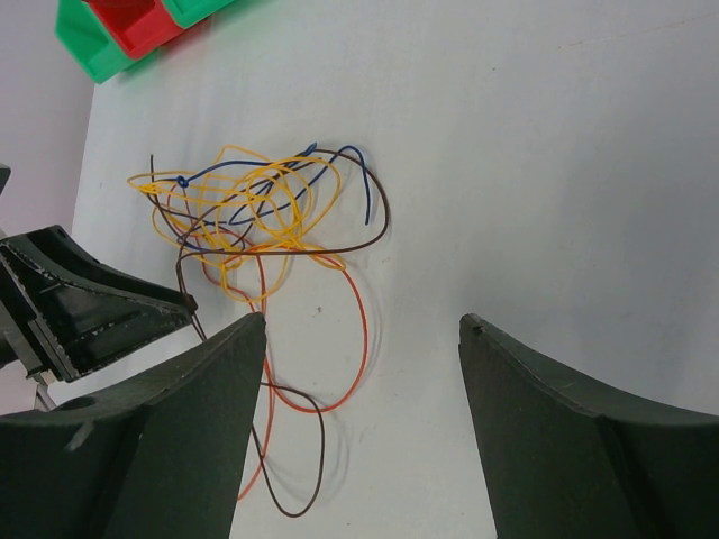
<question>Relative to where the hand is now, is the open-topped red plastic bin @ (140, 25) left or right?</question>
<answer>It's left for the open-topped red plastic bin @ (140, 25).</answer>
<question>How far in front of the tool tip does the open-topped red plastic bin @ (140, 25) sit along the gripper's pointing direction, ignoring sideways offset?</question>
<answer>It's 38.5 cm.</answer>
